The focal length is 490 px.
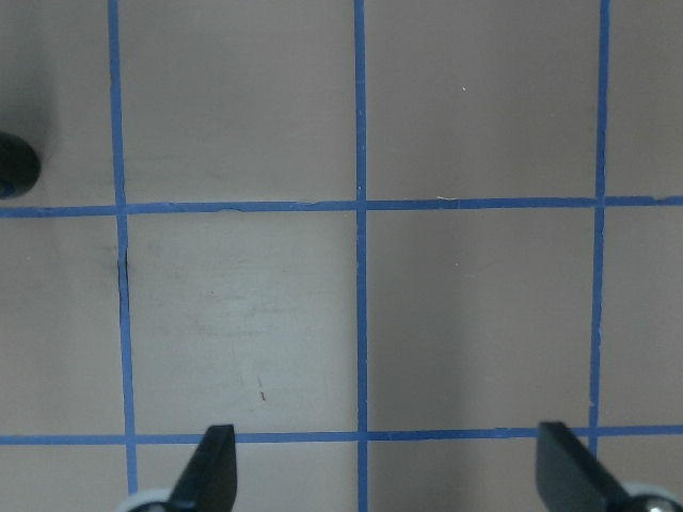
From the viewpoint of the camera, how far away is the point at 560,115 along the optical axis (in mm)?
491

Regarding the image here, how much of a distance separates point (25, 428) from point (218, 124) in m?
0.372

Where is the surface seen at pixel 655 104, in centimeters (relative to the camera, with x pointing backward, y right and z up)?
(-49.1, 30.9, 15.1)

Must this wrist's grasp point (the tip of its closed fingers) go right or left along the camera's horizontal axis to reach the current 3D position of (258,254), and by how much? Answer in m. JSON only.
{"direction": "left", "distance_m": 0.100}

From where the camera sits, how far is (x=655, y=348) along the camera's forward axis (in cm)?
50.8

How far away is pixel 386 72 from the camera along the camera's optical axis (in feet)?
1.597

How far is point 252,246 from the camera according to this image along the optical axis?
49.8cm

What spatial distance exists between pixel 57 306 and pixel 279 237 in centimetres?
23.7

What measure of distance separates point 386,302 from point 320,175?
0.145 meters

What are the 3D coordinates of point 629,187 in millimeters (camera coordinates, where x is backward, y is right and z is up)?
(-497, 285, 68)

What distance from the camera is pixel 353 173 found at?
494mm

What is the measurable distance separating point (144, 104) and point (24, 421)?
1.148 ft

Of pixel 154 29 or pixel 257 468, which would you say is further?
pixel 257 468

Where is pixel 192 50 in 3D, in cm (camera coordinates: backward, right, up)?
(-48.4, -15.1, 20.1)

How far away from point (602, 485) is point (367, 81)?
0.439 m

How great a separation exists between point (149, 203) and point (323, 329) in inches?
8.50

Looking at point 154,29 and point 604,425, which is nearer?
point 154,29

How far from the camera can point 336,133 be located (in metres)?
0.491

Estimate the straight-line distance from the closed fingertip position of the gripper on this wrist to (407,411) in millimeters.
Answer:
369

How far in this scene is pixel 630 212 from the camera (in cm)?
49.9

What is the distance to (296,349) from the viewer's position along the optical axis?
50.6cm

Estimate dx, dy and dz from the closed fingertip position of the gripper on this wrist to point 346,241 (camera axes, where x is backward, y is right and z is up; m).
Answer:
(-0.338, -0.012, 0.072)

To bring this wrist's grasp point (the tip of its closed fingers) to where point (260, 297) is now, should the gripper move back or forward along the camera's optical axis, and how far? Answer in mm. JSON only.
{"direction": "forward", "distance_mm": 341}

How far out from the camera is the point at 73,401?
0.508 meters
